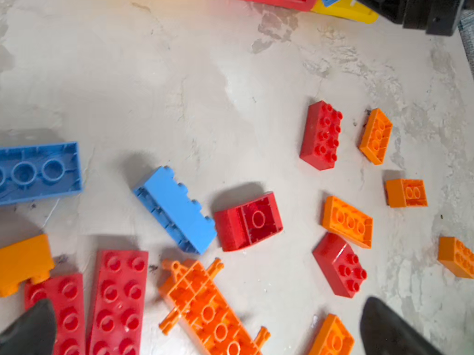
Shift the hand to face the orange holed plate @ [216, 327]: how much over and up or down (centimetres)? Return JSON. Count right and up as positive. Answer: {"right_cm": 0.5, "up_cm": -12.4}
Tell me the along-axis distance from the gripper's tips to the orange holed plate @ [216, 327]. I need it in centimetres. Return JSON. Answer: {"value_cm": 7.5}
